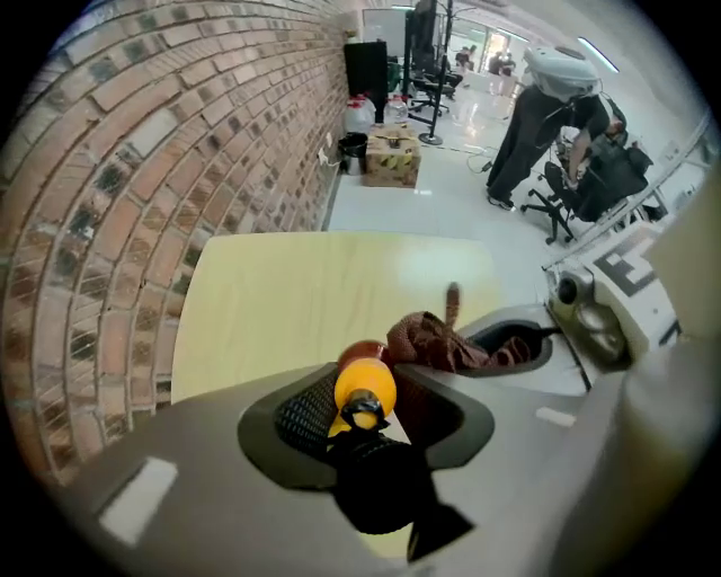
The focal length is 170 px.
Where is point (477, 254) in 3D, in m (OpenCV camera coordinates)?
(0.195, -0.049, 0.260)

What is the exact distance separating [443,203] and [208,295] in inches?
59.02

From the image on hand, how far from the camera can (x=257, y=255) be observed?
0.291 m

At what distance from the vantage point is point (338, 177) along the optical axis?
1311mm

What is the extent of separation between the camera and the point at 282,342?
23.5cm

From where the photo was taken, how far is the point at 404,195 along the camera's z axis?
126.4 cm

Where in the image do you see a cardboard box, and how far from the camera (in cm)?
(391, 159), 106.1 cm

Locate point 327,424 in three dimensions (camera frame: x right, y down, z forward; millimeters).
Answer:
(-23, 92, 90)

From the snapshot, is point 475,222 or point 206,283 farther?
point 475,222

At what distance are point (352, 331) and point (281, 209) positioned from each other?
633 mm

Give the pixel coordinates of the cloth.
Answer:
[434, 339]

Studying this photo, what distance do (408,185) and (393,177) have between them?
14.5 centimetres

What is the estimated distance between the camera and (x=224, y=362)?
227 mm

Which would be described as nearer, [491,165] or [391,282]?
[391,282]

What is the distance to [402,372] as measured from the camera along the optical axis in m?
0.098

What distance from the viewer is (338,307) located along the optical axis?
24.7cm

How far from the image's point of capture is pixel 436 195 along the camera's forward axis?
1.254 metres

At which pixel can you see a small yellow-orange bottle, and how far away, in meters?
[366, 387], 0.091 meters

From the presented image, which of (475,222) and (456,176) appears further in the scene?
(456,176)

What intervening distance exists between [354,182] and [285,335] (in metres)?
1.456

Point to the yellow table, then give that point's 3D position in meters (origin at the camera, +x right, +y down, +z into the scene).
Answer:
(294,294), at (-0.109, 0.019, 0.258)
